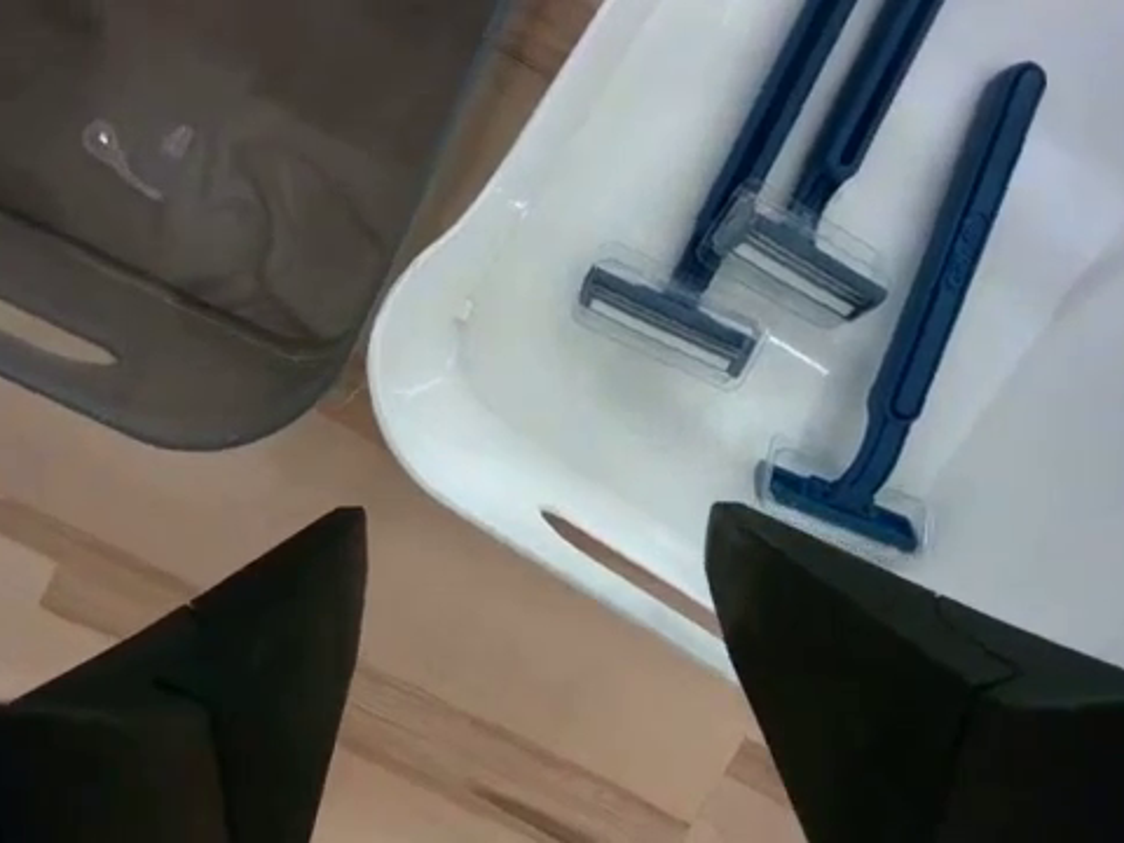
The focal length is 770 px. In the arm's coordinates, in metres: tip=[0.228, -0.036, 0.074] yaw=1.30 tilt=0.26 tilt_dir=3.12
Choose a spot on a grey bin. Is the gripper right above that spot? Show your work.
Grey bin: at (153, 167)
Going straight down, the gripper lands at: (555, 539)
Gap right in the image ≈ -0.097 m
Gap up in the image ≈ 0.073 m
Image right, in the arm's axes = (cos(yaw), sin(yaw)) = (cos(1.30), sin(1.30)) = (0.267, 0.964)
Image up, in the arm's axes = (-sin(yaw), cos(yaw)) = (-0.964, 0.267)
Move = gap right × image right + gap up × image up = -0.097 × (0.267, 0.964) + 0.073 × (-0.964, 0.267) = (-0.096, -0.074) m
Target = tip + move = (0.228, -0.036) + (-0.096, -0.074) = (0.132, -0.110) m
Length of the move = √((-0.096)² + (-0.074)²) = 0.121 m
Lined up (within 0.02 m)? 0.121 ≥ 0.02, so no
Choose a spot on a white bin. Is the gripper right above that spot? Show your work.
White bin: at (1071, 453)
Going straight down, the gripper lands at: (555, 539)
Gap right in the image ≈ 0.114 m
Gap up in the image ≈ 0.006 m
Image right, in the arm's axes = (cos(yaw), sin(yaw)) = (cos(1.30), sin(1.30)) = (0.267, 0.964)
Image up, in the arm's axes = (-sin(yaw), cos(yaw)) = (-0.964, 0.267)
Move = gap right × image right + gap up × image up = 0.114 × (0.267, 0.964) + 0.006 × (-0.964, 0.267) = (0.025, 0.111) m
Target = tip + move = (0.228, -0.036) + (0.025, 0.111) = (0.253, 0.075) m
Length of the move = √(0.025² + 0.111²) = 0.114 m
Lined up (within 0.02 m)? 0.114 ≥ 0.02, so no
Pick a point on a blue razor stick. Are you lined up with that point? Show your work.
Blue razor stick: at (837, 502)
Going straight down, the gripper lands at: (555, 539)
Gap right in the image ≈ 0.070 m
Gap up in the image ≈ -0.009 m, after correcting for the viewing angle (in raw pixels, the point is above the landing spot)
Image right, in the arm's axes = (cos(yaw), sin(yaw)) = (cos(1.30), sin(1.30)) = (0.267, 0.964)
Image up, in the arm's axes = (-sin(yaw), cos(yaw)) = (-0.964, 0.267)
Move = gap right × image right + gap up × image up = 0.070 × (0.267, 0.964) + (-0.009) × (-0.964, 0.267) = (0.027, 0.065) m
Target = tip + move = (0.228, -0.036) + (0.027, 0.065) = (0.255, 0.029) m
Length of the move = √(0.027² + 0.065²) = 0.070 m
Lined up (within 0.02 m)? 0.070 ≥ 0.02, so no
